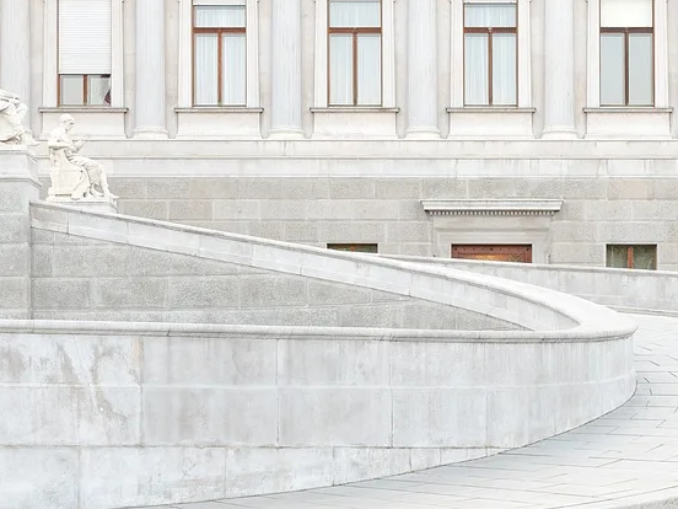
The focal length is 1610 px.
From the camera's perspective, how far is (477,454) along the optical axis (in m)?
14.6

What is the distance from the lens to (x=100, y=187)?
33066mm

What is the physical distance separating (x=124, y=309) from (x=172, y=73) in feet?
46.8

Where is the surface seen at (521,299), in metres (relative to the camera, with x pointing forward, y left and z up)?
(22.38, -2.55, -0.63)

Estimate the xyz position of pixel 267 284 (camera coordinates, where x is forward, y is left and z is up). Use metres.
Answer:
(27.18, 1.21, -0.51)

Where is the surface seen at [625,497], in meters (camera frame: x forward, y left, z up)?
(12.58, -2.26, -1.91)

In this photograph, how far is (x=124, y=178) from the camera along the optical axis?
3943 centimetres

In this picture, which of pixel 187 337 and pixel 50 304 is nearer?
pixel 187 337

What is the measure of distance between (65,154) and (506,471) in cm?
1992

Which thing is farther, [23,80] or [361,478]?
[23,80]

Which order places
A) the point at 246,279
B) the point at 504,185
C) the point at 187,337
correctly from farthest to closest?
the point at 504,185 > the point at 246,279 > the point at 187,337

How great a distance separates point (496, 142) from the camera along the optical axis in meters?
39.8

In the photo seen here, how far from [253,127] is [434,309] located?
16.2 meters

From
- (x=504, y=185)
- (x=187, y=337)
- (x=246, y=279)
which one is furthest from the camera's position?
(x=504, y=185)

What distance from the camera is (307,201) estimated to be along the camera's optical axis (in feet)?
129

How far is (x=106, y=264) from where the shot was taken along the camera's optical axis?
2772 centimetres

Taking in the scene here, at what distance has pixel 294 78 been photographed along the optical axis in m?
40.3

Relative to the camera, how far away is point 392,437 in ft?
46.1

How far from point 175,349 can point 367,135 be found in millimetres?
27481

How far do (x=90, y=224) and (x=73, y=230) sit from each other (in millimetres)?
310

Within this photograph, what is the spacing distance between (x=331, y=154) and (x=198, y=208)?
3.52 m

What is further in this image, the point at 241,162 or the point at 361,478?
the point at 241,162

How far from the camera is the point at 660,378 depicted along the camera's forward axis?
20.7 metres
